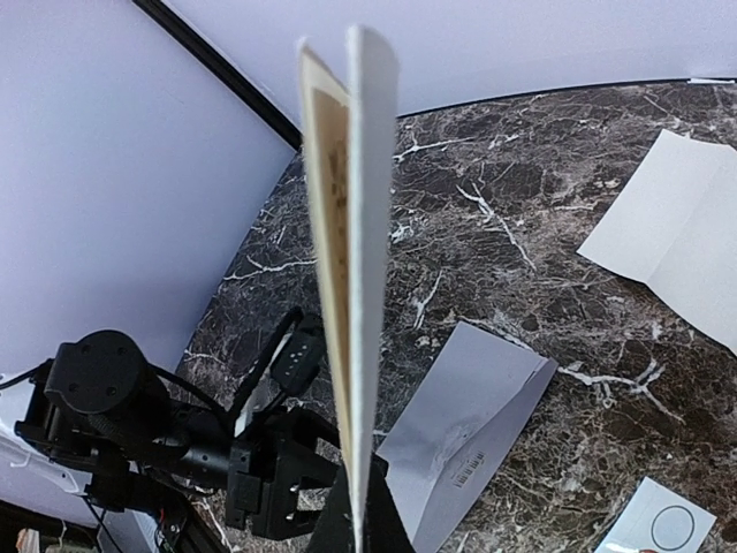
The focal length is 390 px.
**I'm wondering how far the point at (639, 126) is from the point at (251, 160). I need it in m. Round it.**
Just about 0.74m.

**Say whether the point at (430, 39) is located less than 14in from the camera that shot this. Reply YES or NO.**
NO

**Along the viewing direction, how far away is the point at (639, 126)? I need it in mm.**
That's 342mm.

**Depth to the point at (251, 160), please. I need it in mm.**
About 823mm.

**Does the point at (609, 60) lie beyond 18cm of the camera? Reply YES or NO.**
YES

